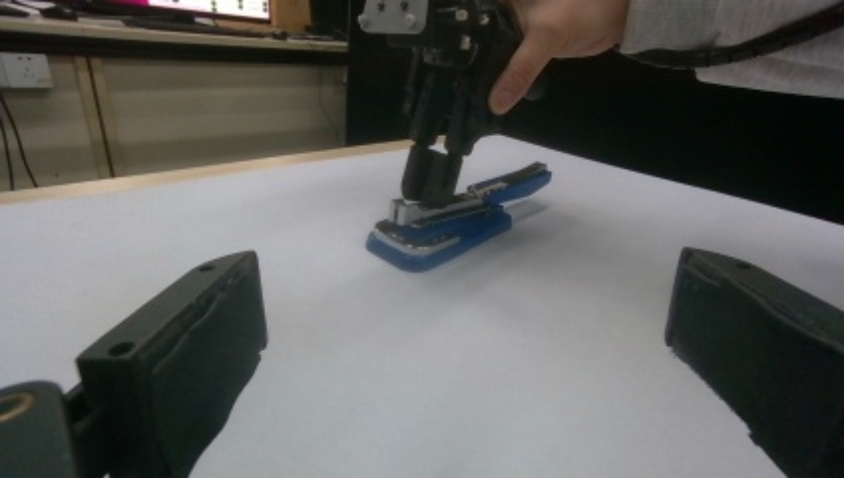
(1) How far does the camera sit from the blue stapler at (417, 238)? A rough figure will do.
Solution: 12 inches
